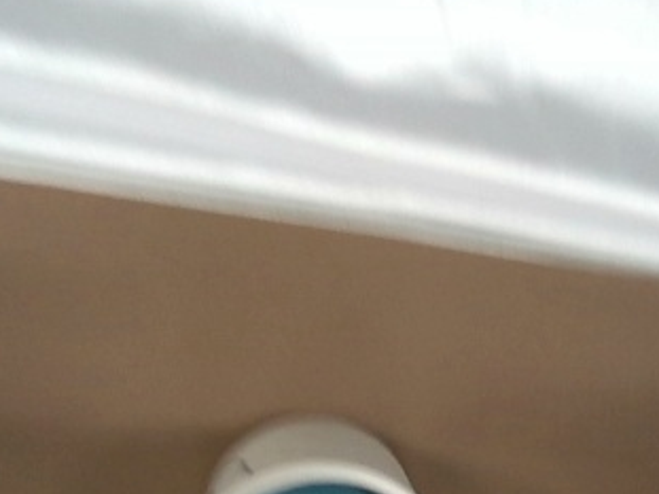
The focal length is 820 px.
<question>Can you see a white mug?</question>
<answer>yes</answer>
